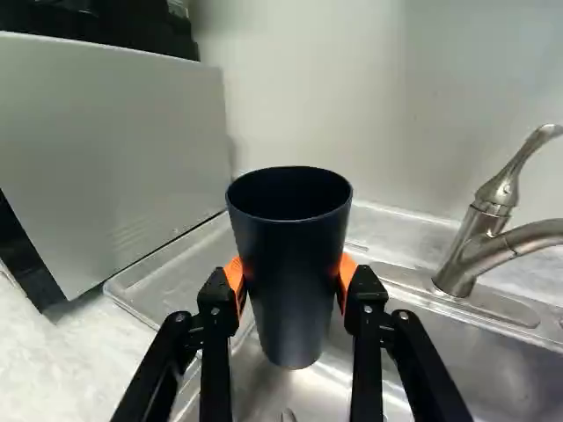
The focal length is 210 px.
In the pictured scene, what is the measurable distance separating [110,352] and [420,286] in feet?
1.49

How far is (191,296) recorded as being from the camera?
1.073 feet

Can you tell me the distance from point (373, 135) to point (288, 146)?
18.4 centimetres

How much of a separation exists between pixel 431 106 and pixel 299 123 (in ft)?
0.79

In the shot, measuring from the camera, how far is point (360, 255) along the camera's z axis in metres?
0.44

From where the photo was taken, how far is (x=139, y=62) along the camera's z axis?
0.28m

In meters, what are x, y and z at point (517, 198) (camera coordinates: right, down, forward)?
(0.296, -0.028, 0.266)

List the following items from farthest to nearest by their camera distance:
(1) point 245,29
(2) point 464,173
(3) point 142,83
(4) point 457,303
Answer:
(1) point 245,29
(2) point 464,173
(4) point 457,303
(3) point 142,83

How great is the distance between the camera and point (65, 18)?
0.708 ft

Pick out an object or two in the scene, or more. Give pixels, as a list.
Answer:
- dark navy cup (295, 289)
- clear tray (164, 277)

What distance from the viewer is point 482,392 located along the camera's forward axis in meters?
0.25

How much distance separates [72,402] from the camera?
0.656 ft

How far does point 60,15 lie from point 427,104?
0.51 meters

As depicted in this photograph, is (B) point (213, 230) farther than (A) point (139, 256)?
Yes

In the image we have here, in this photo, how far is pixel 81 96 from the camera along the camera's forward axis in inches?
9.10

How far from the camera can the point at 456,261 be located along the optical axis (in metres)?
0.32

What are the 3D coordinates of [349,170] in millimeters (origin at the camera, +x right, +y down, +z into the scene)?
(129, -106, 451)

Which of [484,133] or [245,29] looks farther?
[245,29]
